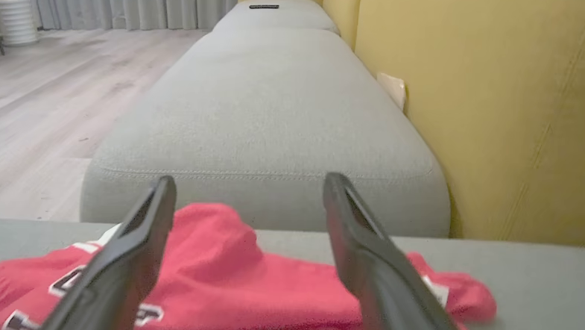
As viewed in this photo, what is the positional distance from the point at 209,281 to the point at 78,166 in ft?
3.61

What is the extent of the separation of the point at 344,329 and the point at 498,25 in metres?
0.44

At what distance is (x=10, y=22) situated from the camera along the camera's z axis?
2587mm

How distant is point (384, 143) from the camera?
583 mm

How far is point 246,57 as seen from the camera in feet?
3.05

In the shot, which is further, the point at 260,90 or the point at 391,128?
the point at 260,90

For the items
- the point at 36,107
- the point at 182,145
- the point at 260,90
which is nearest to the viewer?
the point at 182,145

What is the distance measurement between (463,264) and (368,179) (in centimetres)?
20.5

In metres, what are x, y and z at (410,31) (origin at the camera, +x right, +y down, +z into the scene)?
(0.253, -0.287, 0.823)

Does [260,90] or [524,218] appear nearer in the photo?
[524,218]

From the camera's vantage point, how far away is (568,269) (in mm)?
349

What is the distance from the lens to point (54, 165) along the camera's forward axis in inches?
44.11

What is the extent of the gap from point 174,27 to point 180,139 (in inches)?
129.23

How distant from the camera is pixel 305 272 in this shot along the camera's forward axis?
0.27m

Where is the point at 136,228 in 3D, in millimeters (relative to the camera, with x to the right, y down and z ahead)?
(-37, 15, 84)

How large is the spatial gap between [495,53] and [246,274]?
1.453 ft

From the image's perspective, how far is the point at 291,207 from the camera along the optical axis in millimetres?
517

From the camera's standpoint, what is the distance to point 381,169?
53.8 centimetres

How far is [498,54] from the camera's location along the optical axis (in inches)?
19.49

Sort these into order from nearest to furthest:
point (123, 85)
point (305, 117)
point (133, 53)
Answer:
point (305, 117) → point (123, 85) → point (133, 53)

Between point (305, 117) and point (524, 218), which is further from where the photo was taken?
point (305, 117)

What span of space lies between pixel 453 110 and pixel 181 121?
0.43 meters

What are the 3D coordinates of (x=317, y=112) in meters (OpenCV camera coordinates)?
(0.041, -0.091, 0.645)
